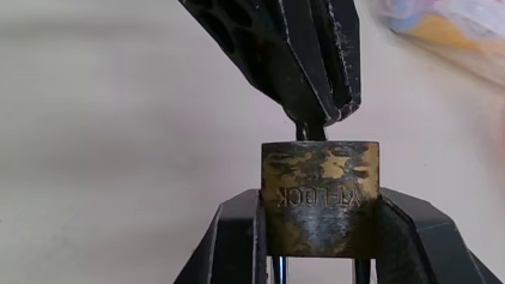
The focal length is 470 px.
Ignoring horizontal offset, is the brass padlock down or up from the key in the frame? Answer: down
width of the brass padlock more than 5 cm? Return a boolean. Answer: false
